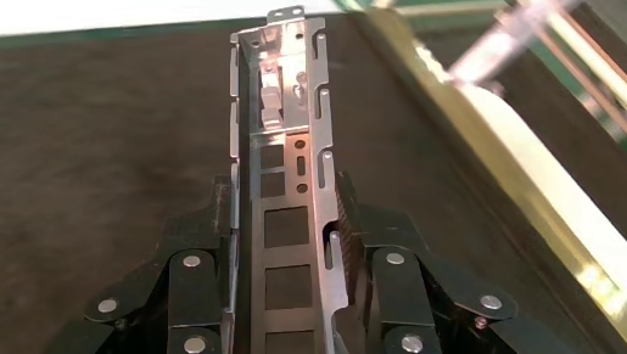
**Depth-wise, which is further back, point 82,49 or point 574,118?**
Point 574,118, by depth.

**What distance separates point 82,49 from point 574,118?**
I'd say 1507 millimeters.

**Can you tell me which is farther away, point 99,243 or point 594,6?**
My answer is point 594,6.

